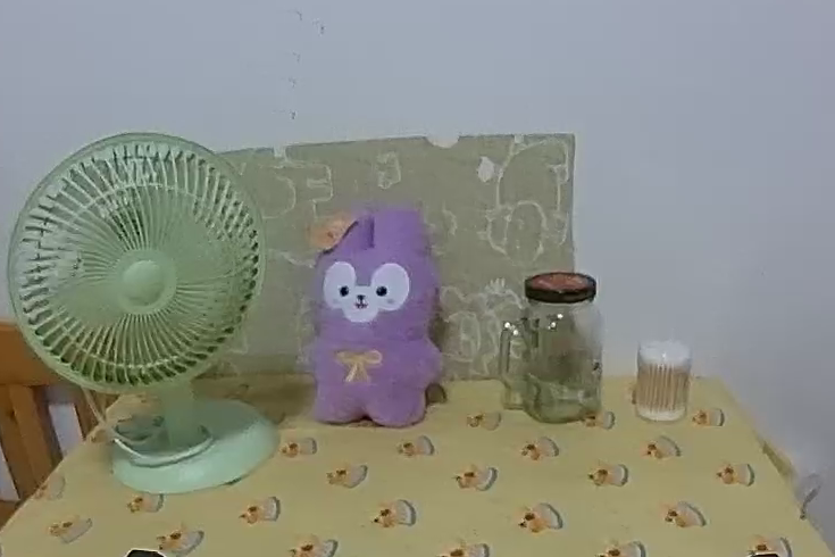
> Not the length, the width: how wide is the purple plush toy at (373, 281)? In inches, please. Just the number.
4.6
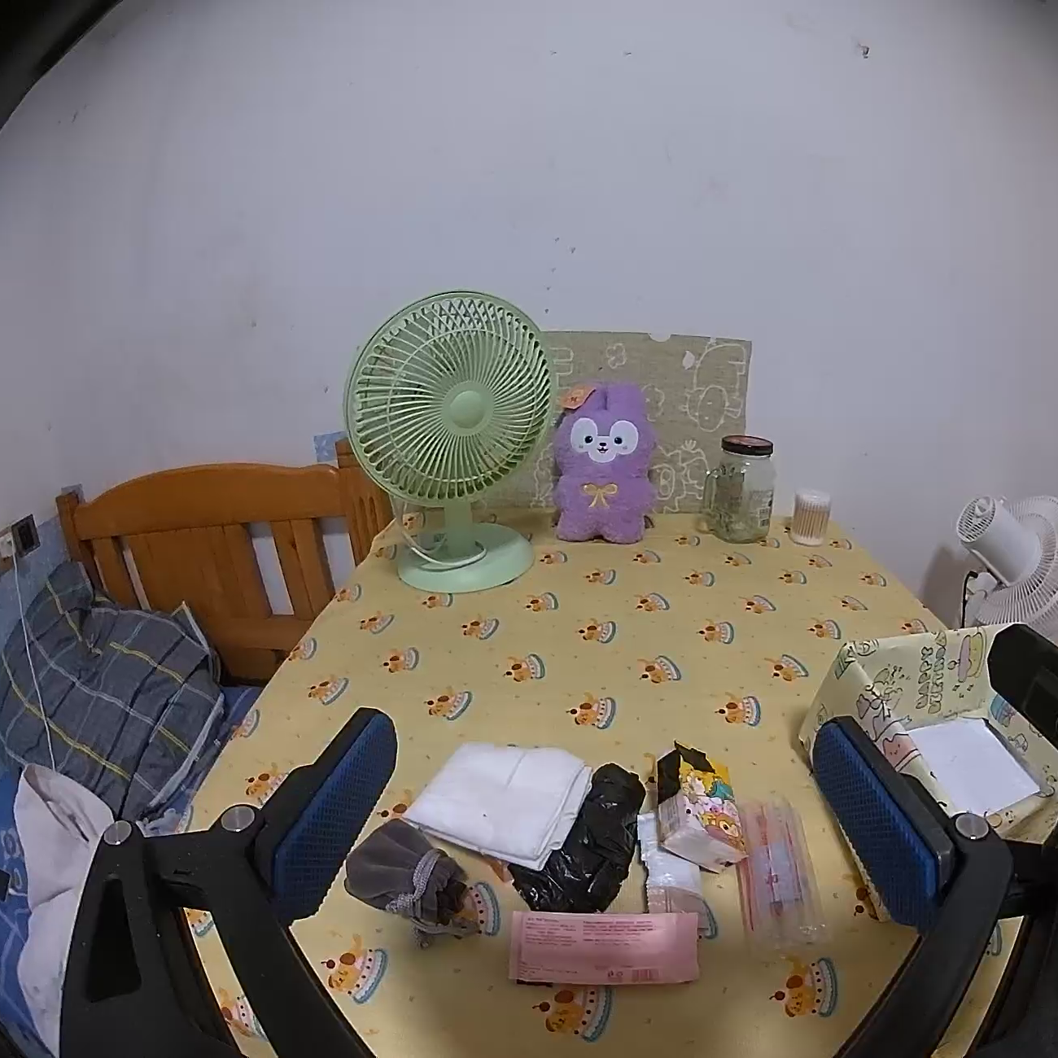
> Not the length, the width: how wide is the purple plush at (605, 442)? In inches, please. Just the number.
4.9
